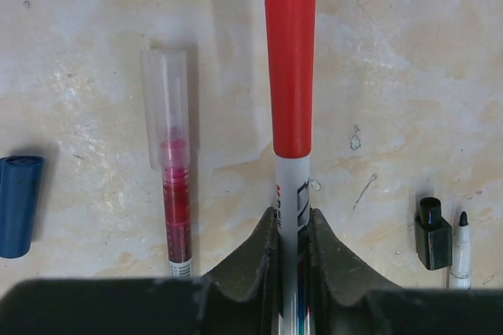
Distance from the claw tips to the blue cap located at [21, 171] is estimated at 0.101 m.
